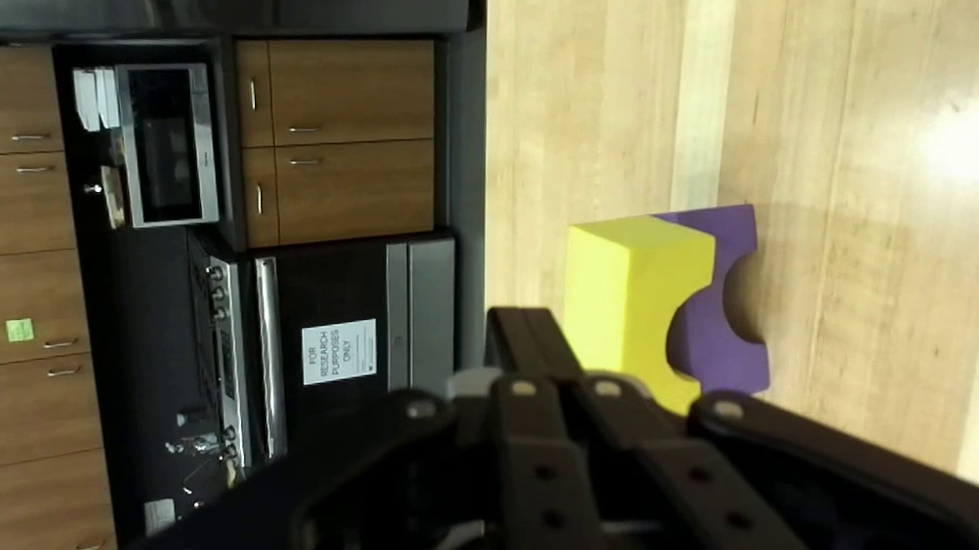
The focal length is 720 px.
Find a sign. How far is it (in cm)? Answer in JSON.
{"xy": [339, 352], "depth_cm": 268.4}
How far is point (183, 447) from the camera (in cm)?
299.6
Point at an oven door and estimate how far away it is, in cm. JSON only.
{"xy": [328, 281], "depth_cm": 260.0}
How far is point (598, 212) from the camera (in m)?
0.384
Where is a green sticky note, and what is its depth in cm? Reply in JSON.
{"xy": [20, 332], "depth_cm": 256.5}
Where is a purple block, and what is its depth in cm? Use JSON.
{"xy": [710, 335], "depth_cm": 27.9}
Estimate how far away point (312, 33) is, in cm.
230.1
